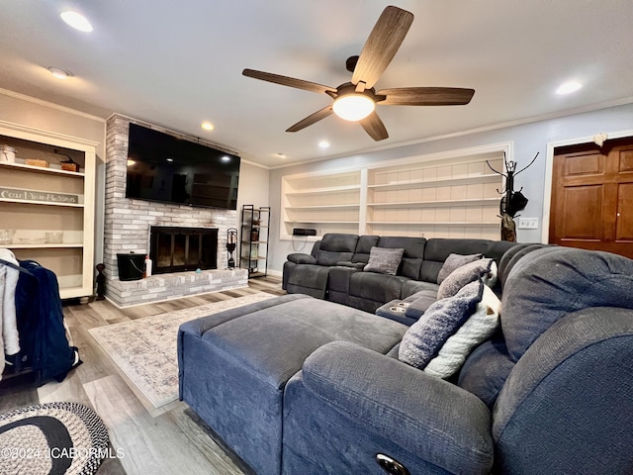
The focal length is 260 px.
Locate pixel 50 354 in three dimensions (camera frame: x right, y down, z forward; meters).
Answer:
(-1.72, 0.76, 1.67)

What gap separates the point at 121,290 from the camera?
3.22 metres

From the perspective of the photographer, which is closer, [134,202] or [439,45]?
[439,45]

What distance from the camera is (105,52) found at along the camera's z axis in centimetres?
215

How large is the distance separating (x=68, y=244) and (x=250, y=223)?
2.83 metres

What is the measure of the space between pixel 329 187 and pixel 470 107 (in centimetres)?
272

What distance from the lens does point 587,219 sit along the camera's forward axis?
294 centimetres

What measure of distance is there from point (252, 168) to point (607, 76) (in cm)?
513

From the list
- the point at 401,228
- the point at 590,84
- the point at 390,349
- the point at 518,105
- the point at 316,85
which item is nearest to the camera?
the point at 390,349

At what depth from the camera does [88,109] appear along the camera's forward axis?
10.8 ft

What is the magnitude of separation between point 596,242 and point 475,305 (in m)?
3.34

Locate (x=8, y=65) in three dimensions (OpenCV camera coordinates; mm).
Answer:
(-2876, -1602, 2395)

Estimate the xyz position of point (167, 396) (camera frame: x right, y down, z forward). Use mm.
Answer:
(-934, 997, 1610)

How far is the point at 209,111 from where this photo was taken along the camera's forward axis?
3.19m

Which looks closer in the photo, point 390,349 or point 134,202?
point 390,349

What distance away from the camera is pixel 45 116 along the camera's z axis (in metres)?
3.14

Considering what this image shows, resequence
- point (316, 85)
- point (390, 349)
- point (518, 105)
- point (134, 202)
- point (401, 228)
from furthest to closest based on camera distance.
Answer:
point (401, 228) > point (134, 202) > point (518, 105) > point (316, 85) > point (390, 349)

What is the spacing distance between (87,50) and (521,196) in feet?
14.9

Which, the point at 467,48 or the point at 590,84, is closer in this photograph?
the point at 467,48

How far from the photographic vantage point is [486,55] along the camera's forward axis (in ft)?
6.73

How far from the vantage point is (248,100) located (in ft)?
9.39

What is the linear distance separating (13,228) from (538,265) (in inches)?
188

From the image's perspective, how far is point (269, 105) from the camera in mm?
2957
